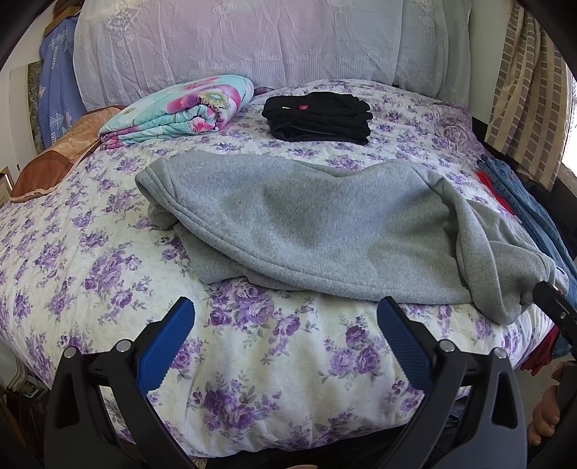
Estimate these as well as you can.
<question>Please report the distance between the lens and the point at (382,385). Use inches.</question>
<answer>The camera is separated from the point at (382,385) by 5.2 inches.</answer>
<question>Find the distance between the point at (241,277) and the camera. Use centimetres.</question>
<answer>The camera sees the point at (241,277) at a depth of 21.0 centimetres.</answer>
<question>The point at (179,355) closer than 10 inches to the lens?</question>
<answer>yes</answer>
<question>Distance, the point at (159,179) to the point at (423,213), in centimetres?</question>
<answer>The vector from the point at (159,179) to the point at (423,213) has a length of 29.2 centimetres.</answer>
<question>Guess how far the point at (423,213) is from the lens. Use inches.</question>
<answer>The estimated depth of the point at (423,213) from the camera is 9.4 inches.</answer>
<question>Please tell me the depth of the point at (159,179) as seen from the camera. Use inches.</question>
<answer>The point at (159,179) is at a depth of 6.7 inches.</answer>
